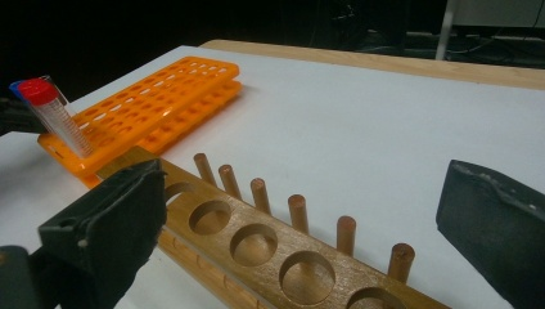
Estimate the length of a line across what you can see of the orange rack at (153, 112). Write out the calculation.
Actual span: about 23.7 cm
Edge pixels: (60, 164), (238, 69)
Span in pixels = sqrt((238 - 60)^2 + (164 - 69)^2) = 202 px
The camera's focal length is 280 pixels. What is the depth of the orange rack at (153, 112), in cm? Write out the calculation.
Depth = focal length * actual span / span in pixels = 280 * 23.7 / 202 = 32.9 cm
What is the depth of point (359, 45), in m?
1.96
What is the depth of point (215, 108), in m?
0.38
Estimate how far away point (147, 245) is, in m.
0.07
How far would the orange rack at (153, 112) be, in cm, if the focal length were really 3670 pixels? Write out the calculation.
Depth = focal length * actual span / span in pixels = 3670 * 23.7 / 202 = 430.6 cm
